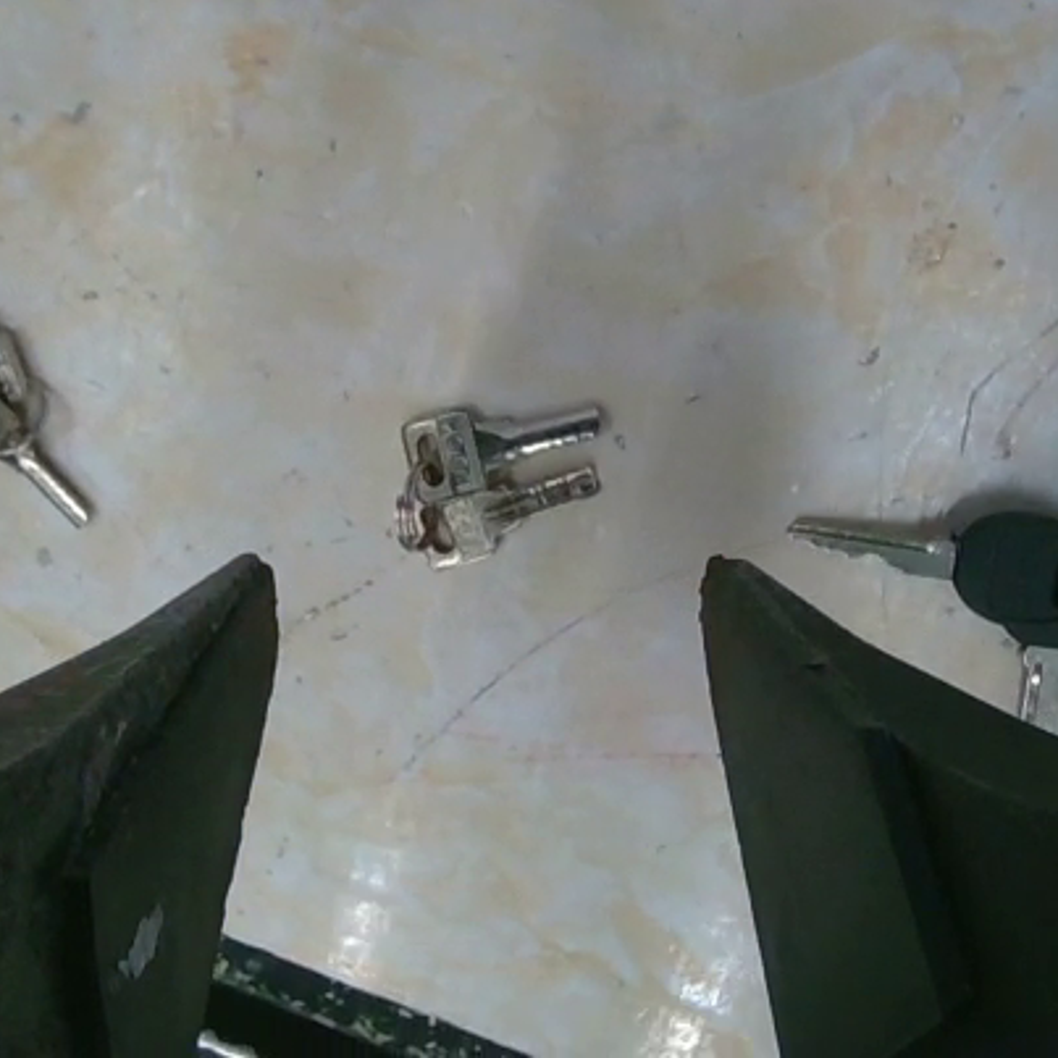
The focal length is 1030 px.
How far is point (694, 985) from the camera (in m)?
0.236
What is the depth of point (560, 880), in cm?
23.6
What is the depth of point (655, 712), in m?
0.221
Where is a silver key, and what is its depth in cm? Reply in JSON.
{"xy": [460, 452], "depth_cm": 21.1}
